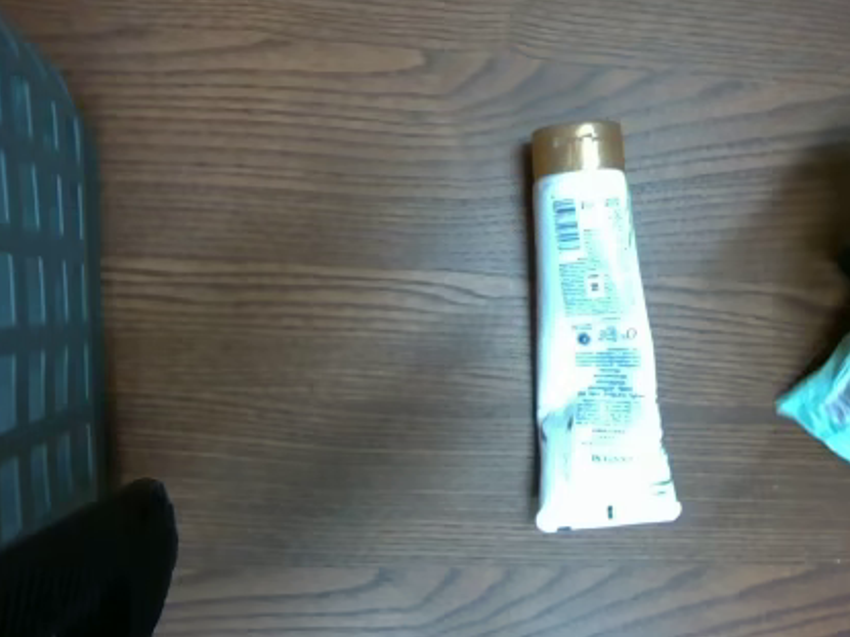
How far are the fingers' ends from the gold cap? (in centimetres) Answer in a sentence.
I'd put it at 25.9 centimeters.
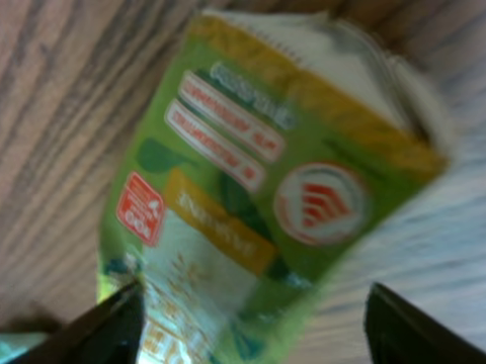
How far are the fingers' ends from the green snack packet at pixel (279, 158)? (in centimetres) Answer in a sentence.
I'd put it at 4.8 centimeters.
